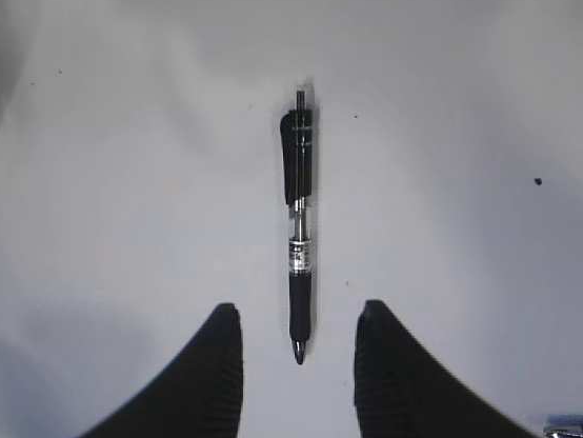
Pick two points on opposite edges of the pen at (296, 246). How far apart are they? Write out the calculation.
True span ≈ 14.0 cm
Edges: (296, 100), (296, 360)
Span in the image = 360 - 100 = 260 px
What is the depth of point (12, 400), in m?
0.389
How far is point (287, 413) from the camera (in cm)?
30.4
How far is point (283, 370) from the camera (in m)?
0.296
